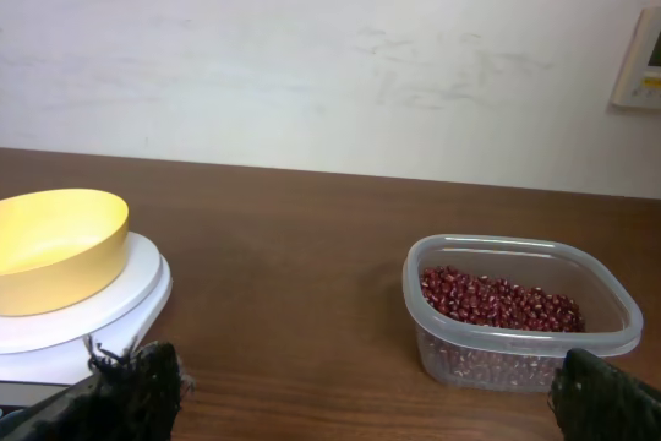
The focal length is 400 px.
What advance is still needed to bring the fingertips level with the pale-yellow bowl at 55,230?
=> ~22.3cm.
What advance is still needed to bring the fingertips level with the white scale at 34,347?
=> ~13.0cm.
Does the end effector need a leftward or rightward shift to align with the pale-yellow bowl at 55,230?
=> Left.
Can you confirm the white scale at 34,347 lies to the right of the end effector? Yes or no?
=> No.
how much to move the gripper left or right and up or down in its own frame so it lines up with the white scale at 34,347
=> 22.5cm to the left, 11.5cm down.
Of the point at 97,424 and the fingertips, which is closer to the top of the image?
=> The fingertips.
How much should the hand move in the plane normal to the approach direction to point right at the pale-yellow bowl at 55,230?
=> 26.8cm to the left, 7.5cm down.
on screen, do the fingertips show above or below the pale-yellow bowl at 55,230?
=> Below.
